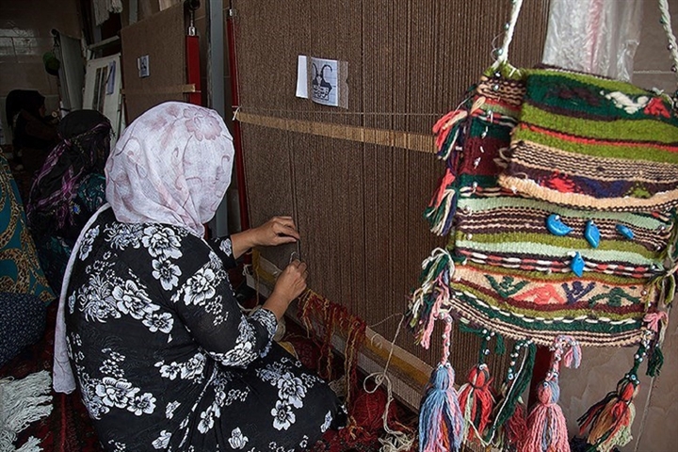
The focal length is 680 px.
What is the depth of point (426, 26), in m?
1.147
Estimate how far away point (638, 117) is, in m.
0.788
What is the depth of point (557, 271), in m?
0.855
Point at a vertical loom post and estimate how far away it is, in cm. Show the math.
Pixel: (235, 122)
Opposite edges: (232, 4), (243, 230)
Apparent size = √((243 − 232)² + (230 − 4)²) = 226 px
Physical size ≈ 68.5 cm
Distance = focal length × physical size ÷ apparent size = 680 × 68.5 ÷ 226 = 206.1 cm
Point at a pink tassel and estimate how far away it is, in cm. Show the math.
Pixel: (476, 402)
Opposite edges: (473, 441), (479, 364)
Apparent size = √((479 − 473)² + (441 − 364)²) = 77 px
Physical size ≈ 10.7 cm
Distance = focal length × physical size ÷ apparent size = 680 × 10.7 ÷ 77 = 94.5 cm
